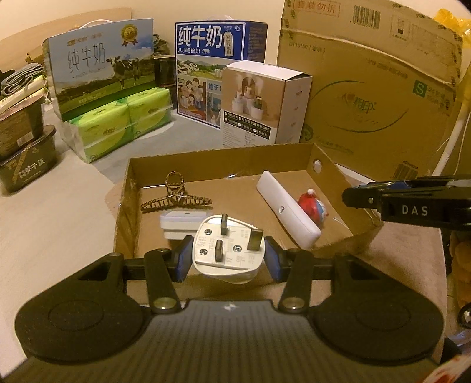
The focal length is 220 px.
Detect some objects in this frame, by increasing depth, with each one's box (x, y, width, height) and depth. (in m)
- small white box: [160, 209, 47, 31], 0.244 m
- red and blue toy: [298, 189, 30, 38], 0.288 m
- large cardboard box: [43, 19, 112, 102], 0.355 m
- large cardboard box: [221, 61, 91, 87], 0.356 m
- green tissue pack: [59, 88, 113, 75], 0.385 m
- open cardboard box: [114, 143, 268, 157], 0.394 m
- blue milk carton box: [175, 20, 93, 109], 0.446 m

